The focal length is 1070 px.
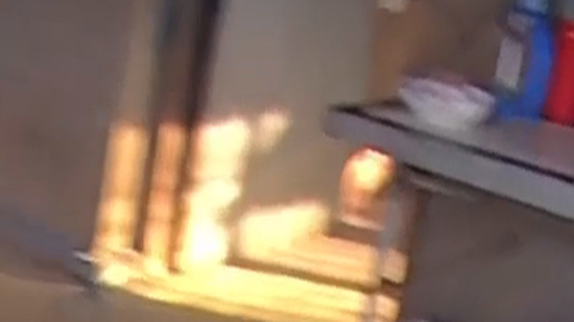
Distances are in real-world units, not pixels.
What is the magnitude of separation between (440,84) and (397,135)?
0.366 ft

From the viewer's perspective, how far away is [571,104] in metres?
1.808

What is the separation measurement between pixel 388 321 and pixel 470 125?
1108mm

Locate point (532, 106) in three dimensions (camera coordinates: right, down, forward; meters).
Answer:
(0.417, -0.093, 1.811)

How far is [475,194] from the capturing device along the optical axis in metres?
1.742

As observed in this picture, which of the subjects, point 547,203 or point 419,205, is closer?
point 547,203

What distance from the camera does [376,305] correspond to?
110.07 inches

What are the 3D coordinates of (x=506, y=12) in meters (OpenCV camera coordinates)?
(0.357, -0.241, 1.727)

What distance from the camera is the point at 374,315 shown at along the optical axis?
2809 mm

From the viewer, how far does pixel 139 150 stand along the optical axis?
9.601 feet

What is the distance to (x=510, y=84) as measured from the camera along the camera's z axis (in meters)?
1.804

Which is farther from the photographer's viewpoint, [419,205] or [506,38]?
[419,205]

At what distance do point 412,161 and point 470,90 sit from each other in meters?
0.159

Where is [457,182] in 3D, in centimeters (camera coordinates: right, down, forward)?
(27.7, 3.5, 173.7)

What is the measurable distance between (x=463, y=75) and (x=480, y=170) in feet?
0.558

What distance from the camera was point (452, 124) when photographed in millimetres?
1801

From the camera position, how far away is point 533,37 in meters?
1.761

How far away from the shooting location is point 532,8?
5.746ft

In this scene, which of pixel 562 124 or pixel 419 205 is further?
pixel 419 205

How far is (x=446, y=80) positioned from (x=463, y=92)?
4.1 centimetres

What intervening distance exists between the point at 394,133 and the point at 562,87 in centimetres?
29.3
